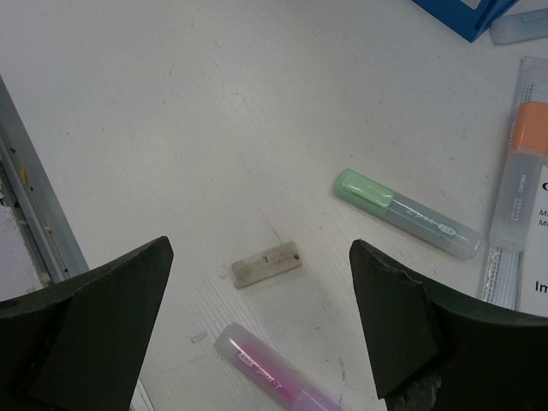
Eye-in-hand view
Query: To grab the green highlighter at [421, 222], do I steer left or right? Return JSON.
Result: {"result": "right"}
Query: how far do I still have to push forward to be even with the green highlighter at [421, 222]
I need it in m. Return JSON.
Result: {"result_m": 0.075}
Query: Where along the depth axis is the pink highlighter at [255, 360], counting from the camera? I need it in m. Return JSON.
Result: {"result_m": 0.250}
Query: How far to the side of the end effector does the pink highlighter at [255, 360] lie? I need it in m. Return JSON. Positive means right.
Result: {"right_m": -0.008}
